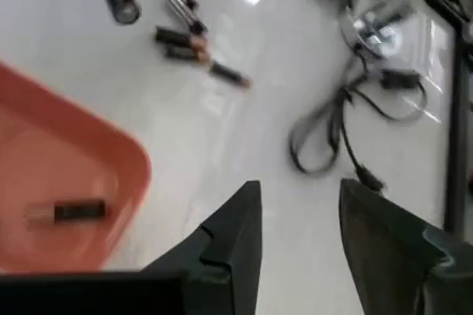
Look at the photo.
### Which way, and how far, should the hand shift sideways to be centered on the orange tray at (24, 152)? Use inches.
I'd say 7.2 inches left.

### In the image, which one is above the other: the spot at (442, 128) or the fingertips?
In the image, the spot at (442, 128) is above the fingertips.

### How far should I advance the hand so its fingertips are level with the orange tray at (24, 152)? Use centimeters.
Something like 13.0 centimeters.

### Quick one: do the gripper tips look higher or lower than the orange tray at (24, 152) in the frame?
In the frame, the gripper tips appear lower than the orange tray at (24, 152).

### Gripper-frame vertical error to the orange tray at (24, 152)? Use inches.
The gripper should go 1.5 inches down.

